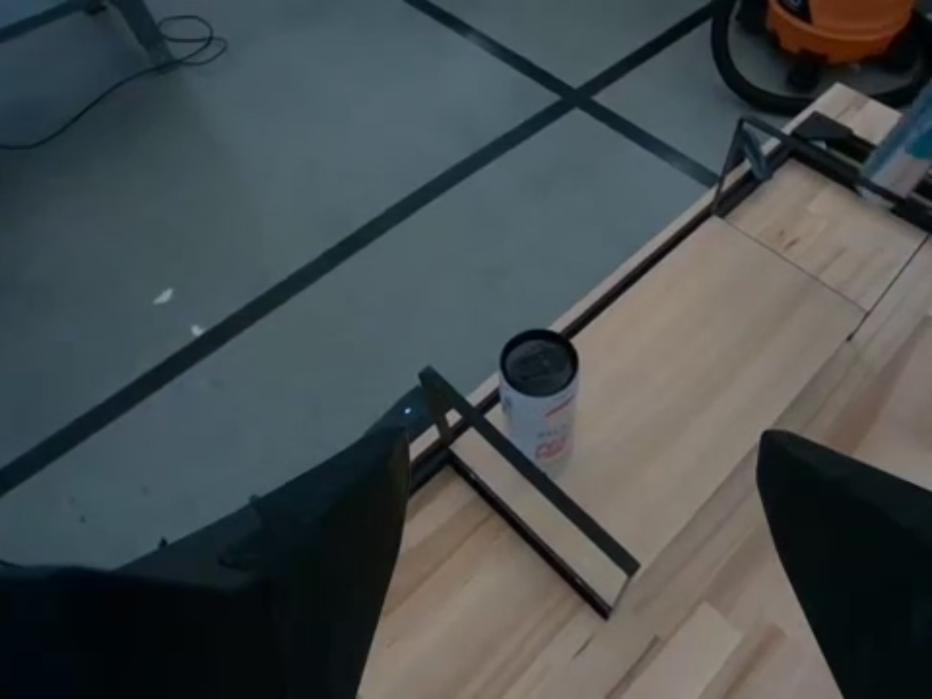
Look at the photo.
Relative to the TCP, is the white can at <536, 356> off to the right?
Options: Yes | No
No
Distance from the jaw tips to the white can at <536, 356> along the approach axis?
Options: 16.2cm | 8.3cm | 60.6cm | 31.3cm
31.3cm
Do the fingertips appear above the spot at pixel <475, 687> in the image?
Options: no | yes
yes
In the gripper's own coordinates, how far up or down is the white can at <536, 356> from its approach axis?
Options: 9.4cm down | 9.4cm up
9.4cm down
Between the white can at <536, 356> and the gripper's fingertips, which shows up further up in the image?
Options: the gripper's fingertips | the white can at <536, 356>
the white can at <536, 356>
